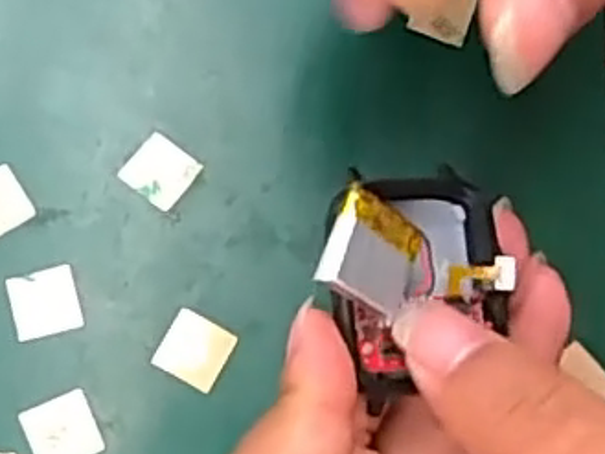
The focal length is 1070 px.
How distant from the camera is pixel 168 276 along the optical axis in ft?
0.84

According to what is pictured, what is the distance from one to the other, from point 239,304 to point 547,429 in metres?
0.09

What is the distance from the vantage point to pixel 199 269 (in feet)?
0.85

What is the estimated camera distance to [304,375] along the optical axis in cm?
19.8

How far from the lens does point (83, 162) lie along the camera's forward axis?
262 mm

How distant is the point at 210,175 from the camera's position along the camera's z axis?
0.27 m

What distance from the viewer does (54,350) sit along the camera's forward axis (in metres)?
0.25

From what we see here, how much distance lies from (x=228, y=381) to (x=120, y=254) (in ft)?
0.13

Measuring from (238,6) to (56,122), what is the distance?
56 millimetres

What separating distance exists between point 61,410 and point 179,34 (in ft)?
0.33

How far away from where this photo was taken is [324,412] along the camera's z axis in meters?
0.19

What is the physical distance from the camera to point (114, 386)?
248 mm

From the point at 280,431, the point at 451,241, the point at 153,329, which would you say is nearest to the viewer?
the point at 280,431

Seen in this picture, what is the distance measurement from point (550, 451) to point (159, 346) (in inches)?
4.05

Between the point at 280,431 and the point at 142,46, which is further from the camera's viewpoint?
the point at 142,46

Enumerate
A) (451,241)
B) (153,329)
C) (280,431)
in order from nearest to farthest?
(280,431) < (451,241) < (153,329)

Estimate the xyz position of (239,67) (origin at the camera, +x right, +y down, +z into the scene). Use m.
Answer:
(-0.016, -0.041, 0.275)

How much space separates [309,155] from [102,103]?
54 millimetres

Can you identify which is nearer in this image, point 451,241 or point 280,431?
point 280,431

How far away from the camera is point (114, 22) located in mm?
274

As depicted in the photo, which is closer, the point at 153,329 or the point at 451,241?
the point at 451,241

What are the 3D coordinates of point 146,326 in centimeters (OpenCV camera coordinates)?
(-3.7, 2.4, 25.3)

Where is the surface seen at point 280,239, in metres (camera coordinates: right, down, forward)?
(-0.006, 0.003, 0.262)
